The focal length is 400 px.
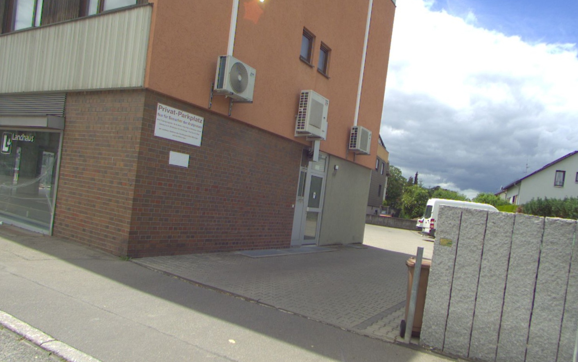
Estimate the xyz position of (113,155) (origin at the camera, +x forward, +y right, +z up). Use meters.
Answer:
(7.76, -3.32, 0.45)

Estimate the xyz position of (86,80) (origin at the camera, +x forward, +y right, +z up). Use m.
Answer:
(8.26, -4.04, 1.92)

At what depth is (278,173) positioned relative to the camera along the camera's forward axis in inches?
433

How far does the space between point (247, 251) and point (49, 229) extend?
442 centimetres

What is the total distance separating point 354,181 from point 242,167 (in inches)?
256

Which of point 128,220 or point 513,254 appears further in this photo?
point 128,220

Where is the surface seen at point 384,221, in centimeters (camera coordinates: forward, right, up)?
(3794, 903, -367)

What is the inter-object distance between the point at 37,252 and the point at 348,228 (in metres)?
10.5

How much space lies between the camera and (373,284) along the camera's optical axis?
26.2 ft

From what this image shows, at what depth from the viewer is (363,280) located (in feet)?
27.3

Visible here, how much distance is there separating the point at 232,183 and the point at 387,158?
52.9 m

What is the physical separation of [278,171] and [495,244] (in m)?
7.23

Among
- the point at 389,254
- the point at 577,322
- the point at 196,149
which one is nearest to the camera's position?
the point at 577,322

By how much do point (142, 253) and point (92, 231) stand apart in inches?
48.1

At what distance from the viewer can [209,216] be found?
29.4 feet

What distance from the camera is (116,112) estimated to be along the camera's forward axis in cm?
782

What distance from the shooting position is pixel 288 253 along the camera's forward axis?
10.8 metres

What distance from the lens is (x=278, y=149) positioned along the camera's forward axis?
35.8 feet

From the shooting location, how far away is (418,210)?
60.9 metres

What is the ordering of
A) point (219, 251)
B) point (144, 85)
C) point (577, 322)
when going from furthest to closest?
point (219, 251), point (144, 85), point (577, 322)

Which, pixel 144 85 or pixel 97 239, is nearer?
pixel 144 85

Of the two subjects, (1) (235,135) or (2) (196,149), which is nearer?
(2) (196,149)

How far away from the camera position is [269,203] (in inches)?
424
